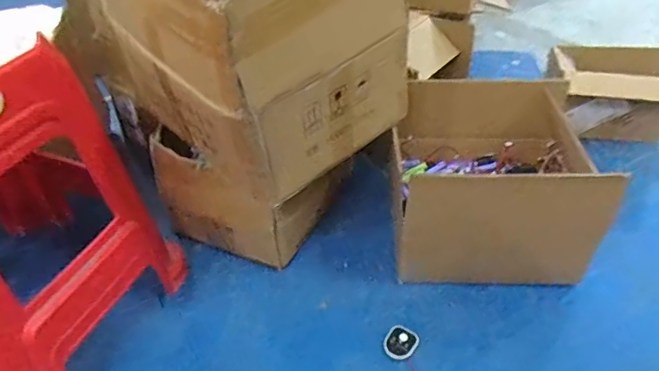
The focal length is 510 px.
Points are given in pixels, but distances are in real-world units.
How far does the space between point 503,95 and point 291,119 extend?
0.53 metres

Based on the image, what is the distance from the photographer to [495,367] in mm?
834

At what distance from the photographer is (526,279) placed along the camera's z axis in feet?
3.14

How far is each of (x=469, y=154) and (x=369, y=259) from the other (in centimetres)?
32.2

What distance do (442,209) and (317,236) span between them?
307mm

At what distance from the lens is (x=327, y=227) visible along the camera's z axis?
1084 mm

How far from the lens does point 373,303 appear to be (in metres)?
0.94

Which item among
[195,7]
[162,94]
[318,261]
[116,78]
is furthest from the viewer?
[116,78]

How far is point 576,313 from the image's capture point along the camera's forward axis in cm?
94.2

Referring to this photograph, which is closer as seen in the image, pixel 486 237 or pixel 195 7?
pixel 195 7

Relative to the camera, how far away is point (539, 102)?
101.0 cm

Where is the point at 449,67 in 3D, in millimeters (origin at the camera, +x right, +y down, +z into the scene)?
(282, -276, 1210)

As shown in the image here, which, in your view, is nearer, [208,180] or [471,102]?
[208,180]

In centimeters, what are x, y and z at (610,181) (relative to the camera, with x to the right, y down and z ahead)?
(42.6, -0.5, 77.9)

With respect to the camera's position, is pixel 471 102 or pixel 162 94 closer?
pixel 162 94

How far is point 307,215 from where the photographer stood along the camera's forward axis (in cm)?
102.5

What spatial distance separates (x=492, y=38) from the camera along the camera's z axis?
5.765ft

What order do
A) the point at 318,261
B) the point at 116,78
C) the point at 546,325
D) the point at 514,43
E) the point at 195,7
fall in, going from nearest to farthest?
the point at 195,7, the point at 546,325, the point at 318,261, the point at 116,78, the point at 514,43

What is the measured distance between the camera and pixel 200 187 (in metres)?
0.92

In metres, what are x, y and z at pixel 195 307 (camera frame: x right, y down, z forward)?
(-0.243, 0.222, 0.933)

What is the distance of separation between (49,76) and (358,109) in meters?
0.43

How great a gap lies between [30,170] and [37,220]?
0.12 m

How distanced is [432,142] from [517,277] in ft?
1.08
